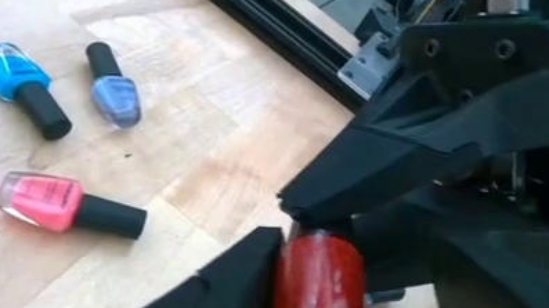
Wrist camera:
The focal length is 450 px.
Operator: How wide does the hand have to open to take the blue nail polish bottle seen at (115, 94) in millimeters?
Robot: 22 mm
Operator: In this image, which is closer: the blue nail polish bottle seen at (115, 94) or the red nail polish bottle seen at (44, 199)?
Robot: the red nail polish bottle
